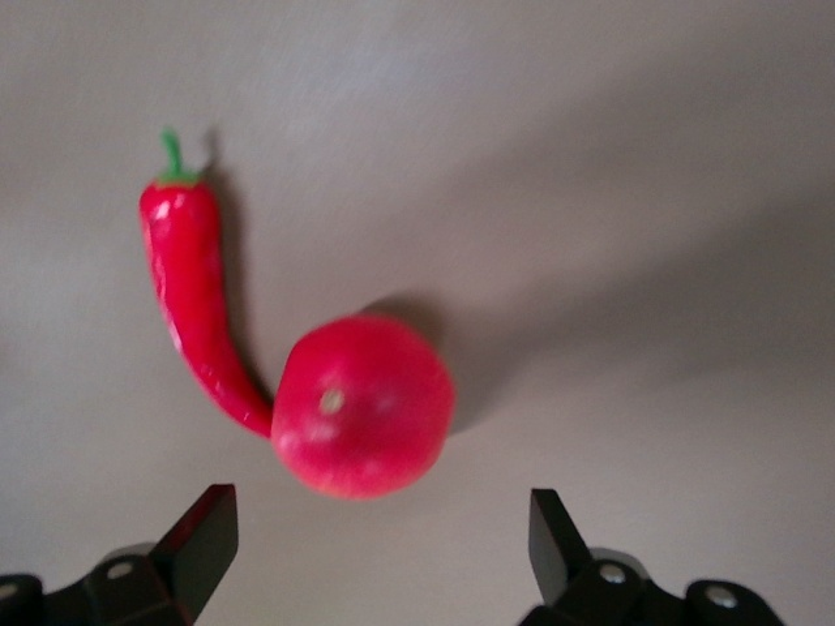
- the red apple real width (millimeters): 72
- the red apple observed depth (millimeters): 187
